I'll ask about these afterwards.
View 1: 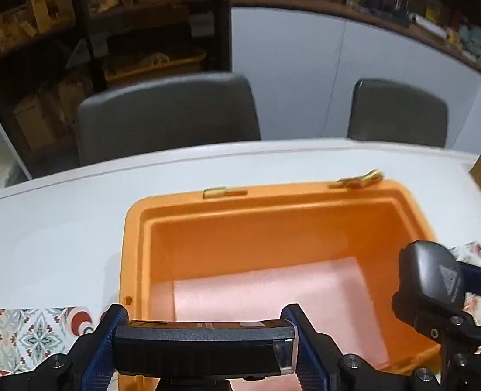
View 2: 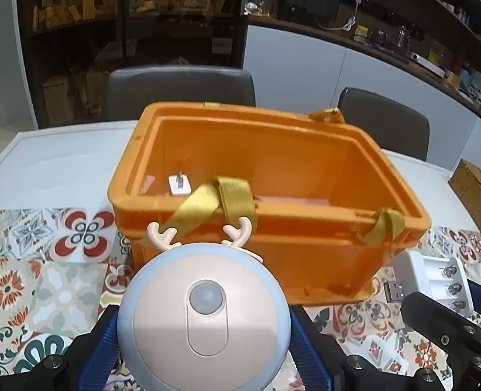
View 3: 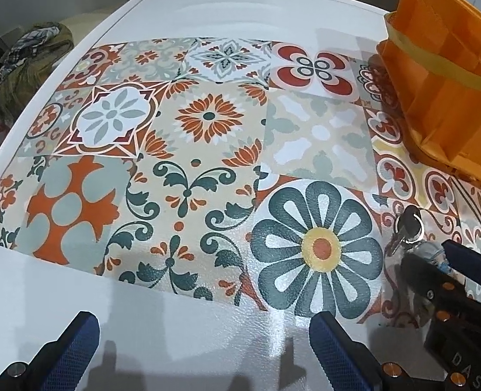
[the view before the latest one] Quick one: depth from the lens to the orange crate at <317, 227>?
About 20.4 cm.
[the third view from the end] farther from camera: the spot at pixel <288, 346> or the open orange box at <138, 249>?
The open orange box at <138, 249>.
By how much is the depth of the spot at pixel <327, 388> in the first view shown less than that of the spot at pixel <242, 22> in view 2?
74.9 cm.
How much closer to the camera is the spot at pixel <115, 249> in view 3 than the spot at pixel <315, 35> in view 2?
68.3 cm.
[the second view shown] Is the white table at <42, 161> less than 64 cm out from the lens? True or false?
True.
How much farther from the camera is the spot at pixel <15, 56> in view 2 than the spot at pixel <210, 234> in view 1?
64.0 cm.
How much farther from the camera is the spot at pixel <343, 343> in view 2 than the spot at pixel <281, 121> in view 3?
4.4 cm.
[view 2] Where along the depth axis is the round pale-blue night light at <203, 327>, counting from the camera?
About 8.5 cm.
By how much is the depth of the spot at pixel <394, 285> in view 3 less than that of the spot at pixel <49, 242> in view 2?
14.2 cm.
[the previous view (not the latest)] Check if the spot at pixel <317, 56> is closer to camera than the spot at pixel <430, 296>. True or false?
False.
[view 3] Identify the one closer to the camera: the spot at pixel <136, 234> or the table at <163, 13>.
The spot at pixel <136, 234>.
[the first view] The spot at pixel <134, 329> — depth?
About 8.1 cm.
